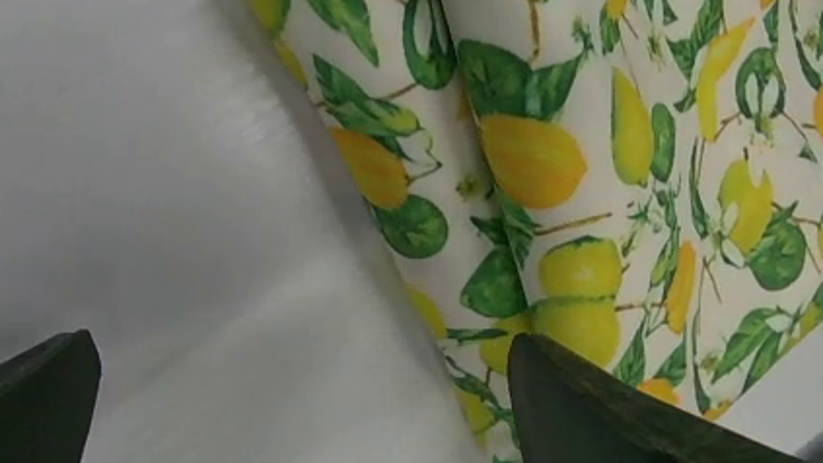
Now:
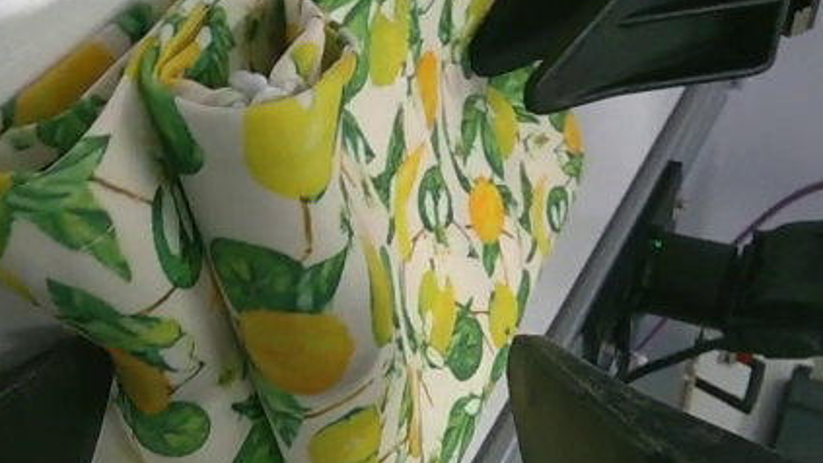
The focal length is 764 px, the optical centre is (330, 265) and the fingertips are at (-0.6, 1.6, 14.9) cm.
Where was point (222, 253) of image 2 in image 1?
[464, 56]
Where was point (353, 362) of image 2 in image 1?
[585, 184]
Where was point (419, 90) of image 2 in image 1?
out of view
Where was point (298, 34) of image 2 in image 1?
out of view
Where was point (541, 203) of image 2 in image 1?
out of view
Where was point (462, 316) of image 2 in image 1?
[779, 219]
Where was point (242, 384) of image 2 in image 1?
[485, 202]
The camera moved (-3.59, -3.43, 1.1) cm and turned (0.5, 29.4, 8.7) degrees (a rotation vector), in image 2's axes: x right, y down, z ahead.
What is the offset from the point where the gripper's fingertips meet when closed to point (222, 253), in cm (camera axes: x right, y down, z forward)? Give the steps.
Same point in image 1: (464, 56)
Lens distortion: small
Corrected for the turn = (464, 56) rotated by (-0.5, -29.4, -8.7) degrees = (26, 64)
Parallax in x = 26 - 222 = -196 px
Pixels from centre = 26 - 330 = -304 px
Depth = (focal length * move right - pixels from centre * move ahead) / parallax = (764 * (-3.59) - (-304) * 1.1) / (-196) = (-2742.76 - (-334.4)) / (-196) = -2408.36 / (-196) = 12.3 cm
Right of the camera = (x - centre x) * depth / focal length = (222 - 330) * 12.3 / 764 = -1.7 cm
Down from the camera = (y - centre y) * depth / focal length = (253 - 265) * 12.3 / 764 = -0.2 cm
Offset = (right, down, depth) - fingertips = (-1.7, -0.2, 12.3) - (-0.6, 1.6, 14.9) = (-1.1, -1.8, -2.6) cm
Would closing now pinch that exact spot? no
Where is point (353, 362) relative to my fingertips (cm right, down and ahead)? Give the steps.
Same point in image 1: (585, 184)
Lens distortion: small
Corrected for the turn = (585, 184) rotated by (-0.5, -29.4, -8.7) degrees = (169, 186)
Parallax in x = 169 - 353 = -184 px
Pixels from centre = 169 - 330 = -161 px
Depth = (focal length * move right - pixels from centre * move ahead) / parallax = (764 * (-3.59) - (-161) * 1.1) / (-184) = (-2742.76 - (-177.1)) / (-184) = -2565.66 / (-184) = 13.9 cm
Right of the camera = (x - centre x) * depth / focal length = (353 - 330) * 13.9 / 764 = 0.4 cm
Down from the camera = (y - centre y) * depth / focal length = (362 - 265) * 13.9 / 764 = 1.8 cm
Offset = (right, down, depth) - fingertips = (0.4, 1.8, 13.9) - (-0.6, 1.6, 14.9) = (1.0, 0.2, -1.0) cm
Would closing now pinch that exact spot? yes
